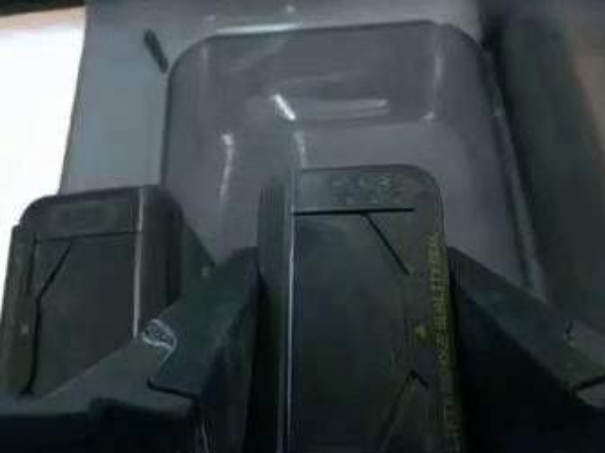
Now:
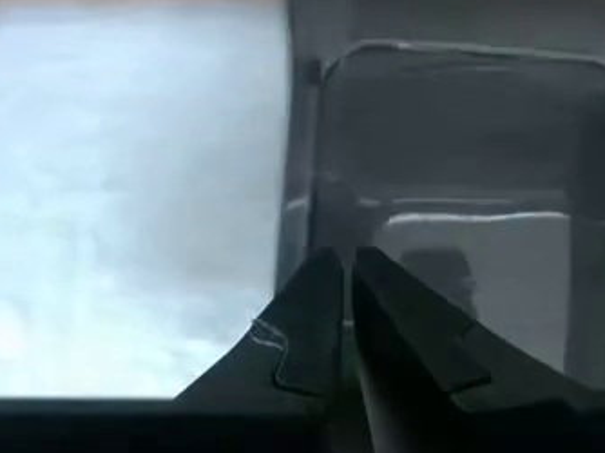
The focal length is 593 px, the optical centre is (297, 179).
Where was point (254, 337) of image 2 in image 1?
on the gripper
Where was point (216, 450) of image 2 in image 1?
on the gripper
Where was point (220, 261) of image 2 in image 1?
hidden
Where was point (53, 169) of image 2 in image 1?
out of view
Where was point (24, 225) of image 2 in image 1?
out of view
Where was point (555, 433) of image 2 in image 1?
on the gripper
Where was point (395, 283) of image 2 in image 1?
on the gripper
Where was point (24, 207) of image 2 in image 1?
out of view
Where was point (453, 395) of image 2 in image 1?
on the gripper
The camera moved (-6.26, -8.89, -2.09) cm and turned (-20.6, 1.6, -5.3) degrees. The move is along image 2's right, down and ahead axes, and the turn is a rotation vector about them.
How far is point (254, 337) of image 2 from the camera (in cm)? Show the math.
Match in image 1: it moves with the camera, so can't triangulate
Depth ≈ 7.1 cm
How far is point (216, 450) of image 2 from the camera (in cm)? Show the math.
Match in image 1: it moves with the camera, so can't triangulate
Depth ≈ 3.6 cm
